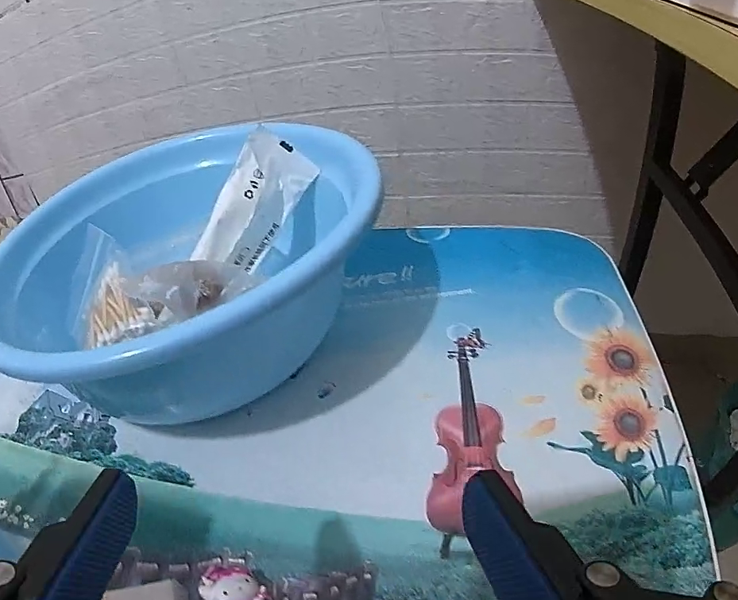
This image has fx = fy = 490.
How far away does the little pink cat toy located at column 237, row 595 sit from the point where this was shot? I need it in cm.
Maybe 16.2 cm.
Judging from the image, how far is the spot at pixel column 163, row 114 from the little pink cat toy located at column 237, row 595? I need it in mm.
The distance is about 712 mm.
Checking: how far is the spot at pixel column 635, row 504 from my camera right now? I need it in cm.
Roughly 19.6 cm.
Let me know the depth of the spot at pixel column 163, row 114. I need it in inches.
About 26.7 in from the camera.
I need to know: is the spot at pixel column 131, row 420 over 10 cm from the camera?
Yep.
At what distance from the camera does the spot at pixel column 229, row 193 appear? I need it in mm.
I'd say 286 mm.
